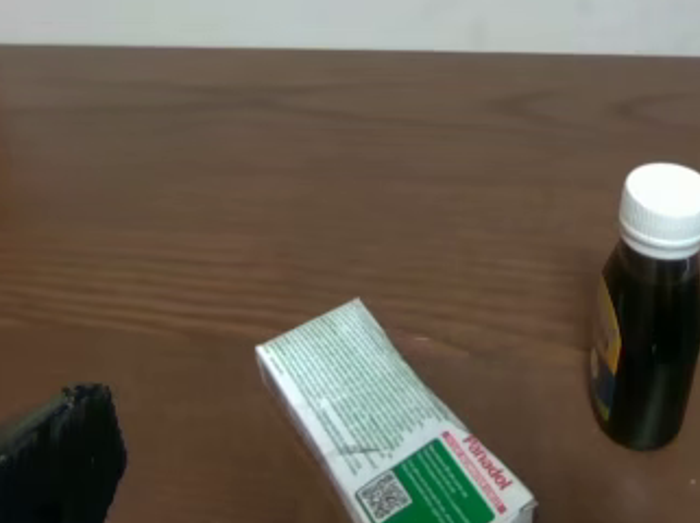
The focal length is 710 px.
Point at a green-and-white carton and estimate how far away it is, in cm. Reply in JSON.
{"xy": [437, 502], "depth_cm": 22.9}
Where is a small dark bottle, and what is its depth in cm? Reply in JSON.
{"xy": [648, 306], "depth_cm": 24.2}
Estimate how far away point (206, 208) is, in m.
0.426
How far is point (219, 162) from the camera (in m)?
0.474
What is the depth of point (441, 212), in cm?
41.6
